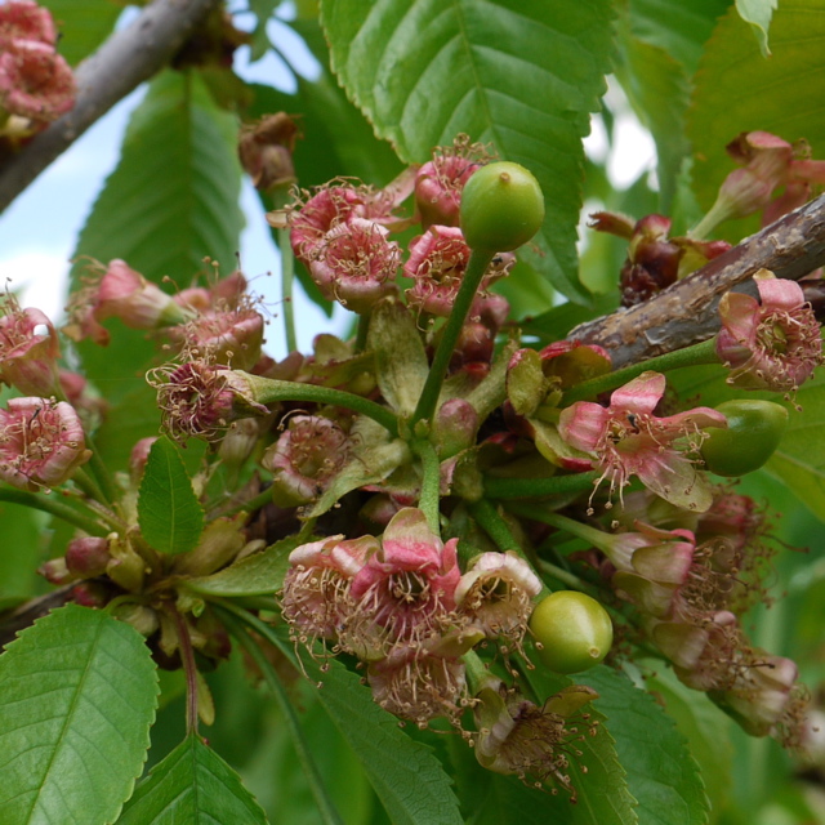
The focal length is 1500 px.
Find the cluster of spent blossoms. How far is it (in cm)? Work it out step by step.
Location: (409, 610)
Endpoints: (285, 587), (525, 630)
Span in pixels = √((525 − 285)² + (630 − 587)²) = 244 px
Real span ≈ 2.4 cm
Distance from the camera = focal length × real span ÷ span in pixels = 1500 × 2.4 ÷ 244 = 14.8 cm
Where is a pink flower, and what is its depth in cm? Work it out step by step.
Location: (642, 441)
Endpoints: (572, 405), (709, 487)
Span in pixels = √((709 − 572)² + (487 − 405)²) = 160 px
Real span ≈ 1.6 cm
Distance from the camera = focal length × real span ÷ span in pixels = 1500 × 1.6 ÷ 160 = 15.0 cm
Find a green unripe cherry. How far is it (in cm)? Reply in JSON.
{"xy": [500, 208], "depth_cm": 14.2}
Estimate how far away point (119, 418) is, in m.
0.21
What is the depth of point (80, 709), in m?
0.15
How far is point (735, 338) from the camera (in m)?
0.15
